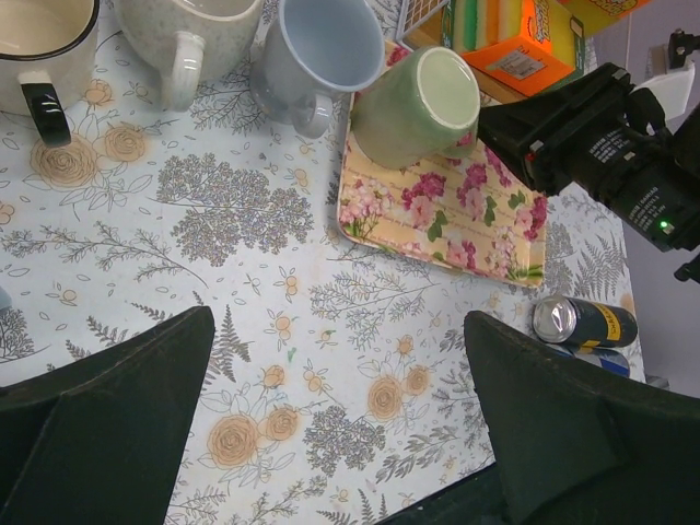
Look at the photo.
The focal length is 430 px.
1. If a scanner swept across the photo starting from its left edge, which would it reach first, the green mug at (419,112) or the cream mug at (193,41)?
the cream mug
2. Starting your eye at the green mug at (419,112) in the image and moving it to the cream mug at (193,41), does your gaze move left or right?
left
